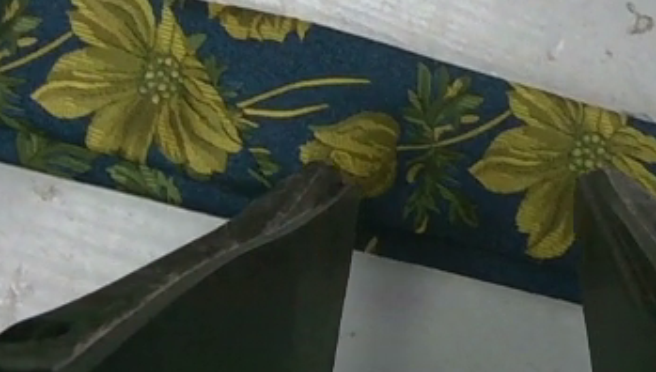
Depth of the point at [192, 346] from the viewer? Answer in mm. Close to 77 mm.
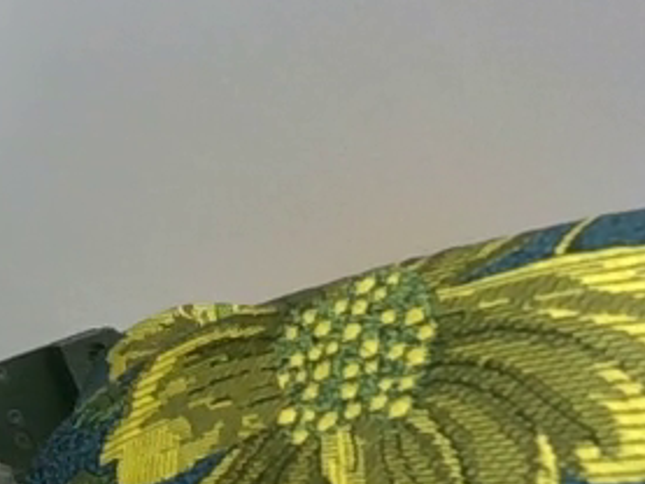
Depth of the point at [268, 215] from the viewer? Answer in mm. Close to 882 mm.
